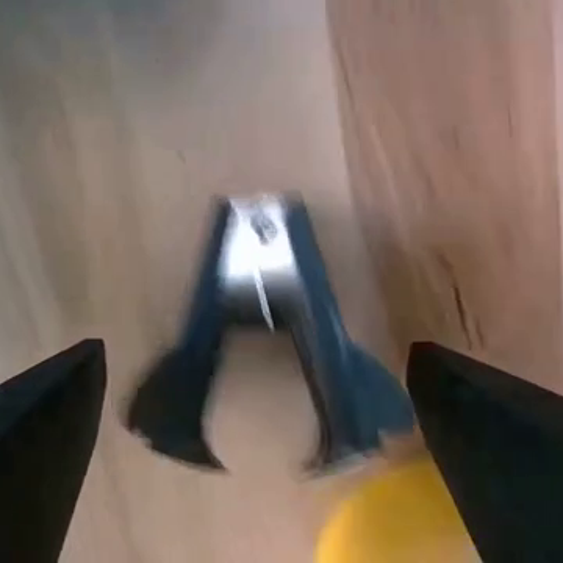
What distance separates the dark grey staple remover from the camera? 100 mm
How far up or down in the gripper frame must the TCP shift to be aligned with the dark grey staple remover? Up 21 mm
